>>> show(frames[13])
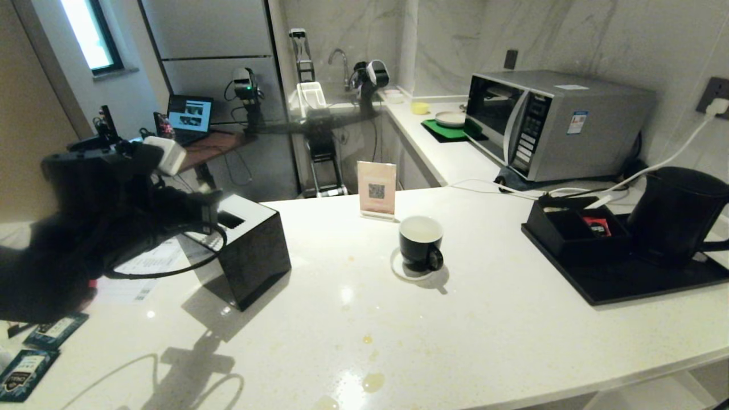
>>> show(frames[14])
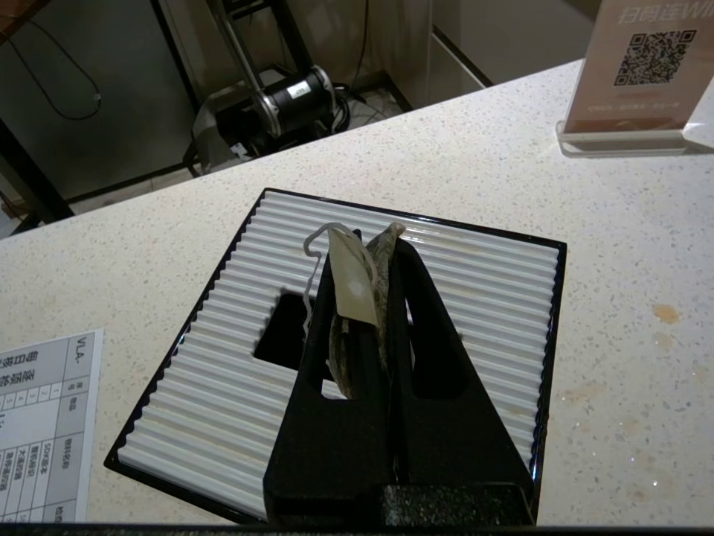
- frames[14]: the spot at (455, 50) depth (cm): 126.0
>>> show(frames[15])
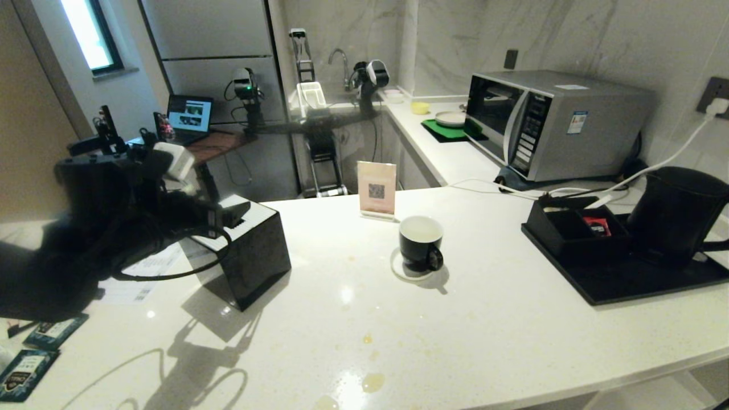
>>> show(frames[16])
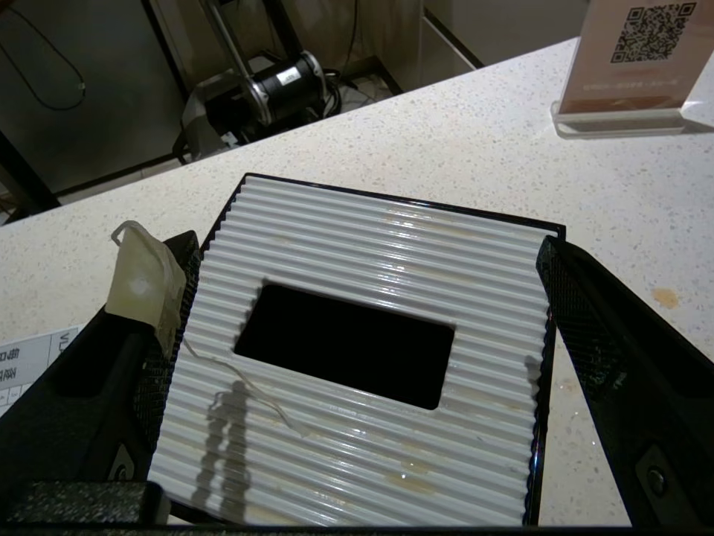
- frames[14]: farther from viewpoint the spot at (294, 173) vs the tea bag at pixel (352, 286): spot at (294, 173)
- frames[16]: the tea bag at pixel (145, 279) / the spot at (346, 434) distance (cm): 8.0
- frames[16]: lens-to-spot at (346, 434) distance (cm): 14.5
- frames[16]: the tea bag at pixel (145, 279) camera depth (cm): 9.4
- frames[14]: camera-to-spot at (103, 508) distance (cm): 28.1
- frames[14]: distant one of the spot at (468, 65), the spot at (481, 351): spot at (468, 65)
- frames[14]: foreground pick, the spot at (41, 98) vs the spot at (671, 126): spot at (671, 126)
